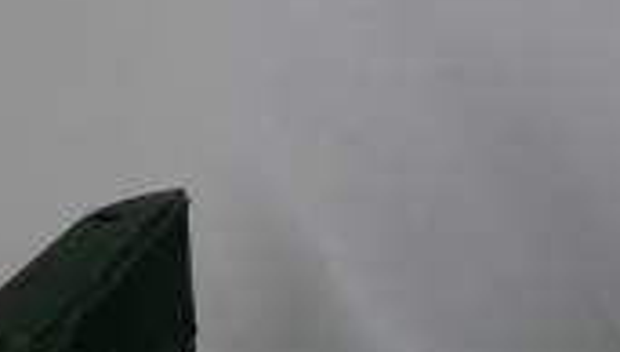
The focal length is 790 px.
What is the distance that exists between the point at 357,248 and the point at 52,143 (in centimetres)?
6.3

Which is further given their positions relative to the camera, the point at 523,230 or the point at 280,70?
the point at 280,70

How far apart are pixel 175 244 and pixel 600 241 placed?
77mm

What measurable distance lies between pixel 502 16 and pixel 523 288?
0.194 ft

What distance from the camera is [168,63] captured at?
0.540 feet

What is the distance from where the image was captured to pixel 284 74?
0.524ft

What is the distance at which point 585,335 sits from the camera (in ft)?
0.42

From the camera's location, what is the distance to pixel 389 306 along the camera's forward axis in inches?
5.29

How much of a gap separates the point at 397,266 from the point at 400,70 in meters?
0.04

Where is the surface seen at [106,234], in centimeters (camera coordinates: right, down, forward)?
(-2.1, 0.6, 8.8)

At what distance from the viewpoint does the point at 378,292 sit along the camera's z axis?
13.6 cm

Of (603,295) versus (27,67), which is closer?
(603,295)

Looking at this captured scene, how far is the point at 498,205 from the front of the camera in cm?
14.0

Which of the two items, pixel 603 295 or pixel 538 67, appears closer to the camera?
pixel 603 295

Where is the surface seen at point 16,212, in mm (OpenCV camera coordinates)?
(-53, 7, 153)

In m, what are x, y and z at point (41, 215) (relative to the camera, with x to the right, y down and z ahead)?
(-0.048, 0.007, 0.152)

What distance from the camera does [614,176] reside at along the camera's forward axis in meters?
0.14

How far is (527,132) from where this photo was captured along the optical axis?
0.15 meters

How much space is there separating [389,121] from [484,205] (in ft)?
0.08

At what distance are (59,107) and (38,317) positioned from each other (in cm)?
9.8

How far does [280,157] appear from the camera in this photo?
0.15 m
